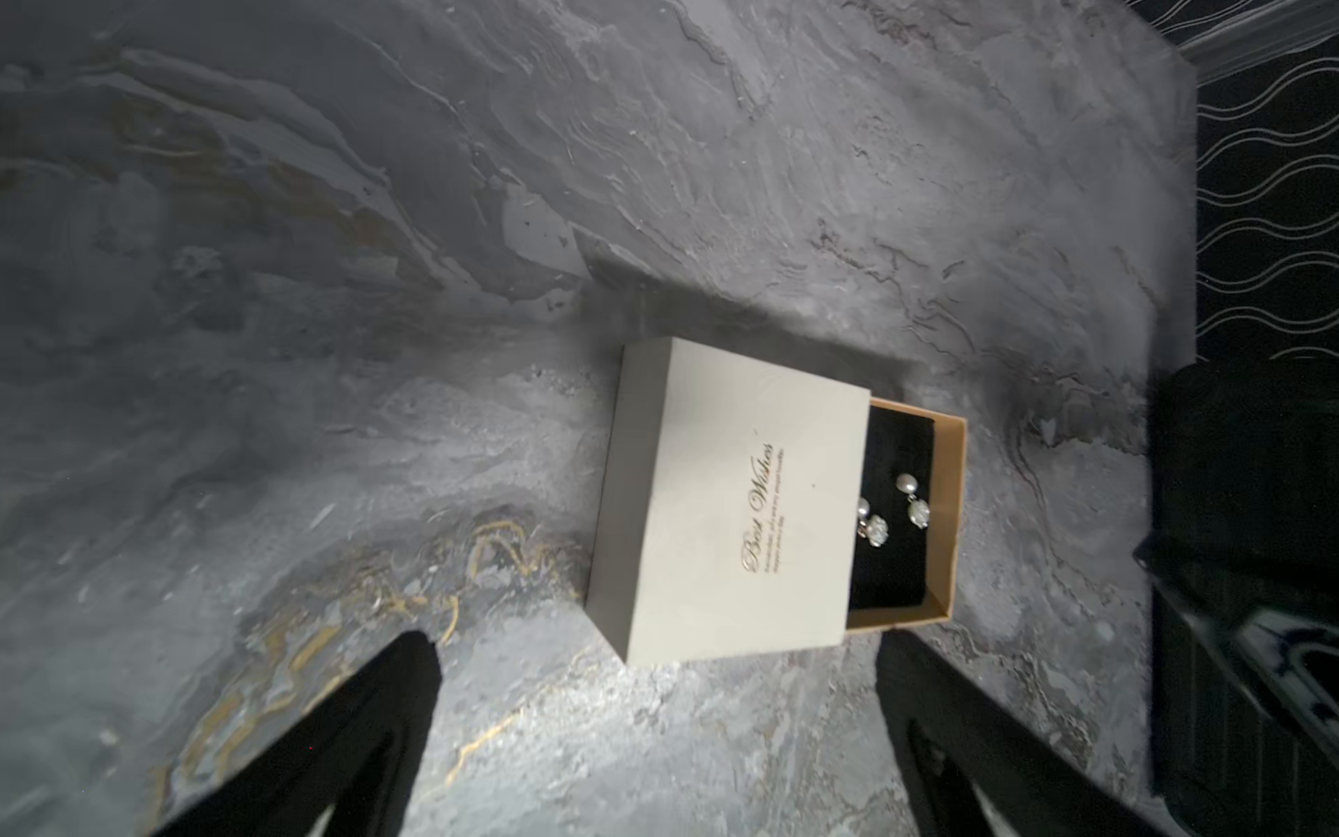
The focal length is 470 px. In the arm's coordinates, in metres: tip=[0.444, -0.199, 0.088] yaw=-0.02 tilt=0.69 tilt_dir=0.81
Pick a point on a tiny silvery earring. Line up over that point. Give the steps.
Tiny silvery earring: at (918, 510)
Going straight down, the gripper lands at: (553, 557)
Offset right in the image ~ 0.166 m
Offset up in the image ~ 0.003 m
Image right, in the arm's axes = (cos(yaw), sin(yaw)) = (cos(-0.02), sin(-0.02)) = (1.000, -0.020)
Image up, in the arm's axes = (-sin(yaw), cos(yaw)) = (0.020, 1.000)
Move = offset right * image right + offset up * image up = 0.166 * (1.000, -0.020) + 0.003 * (0.020, 1.000) = (0.166, 0.000) m
Target = tip + move = (0.444, -0.199) + (0.166, 0.000) = (0.610, -0.199) m
Length of the move = sqrt(0.166**2 + 0.000**2) = 0.166 m
Lined up before the move (within 0.02 m)? 0.166 >= 0.02, so no
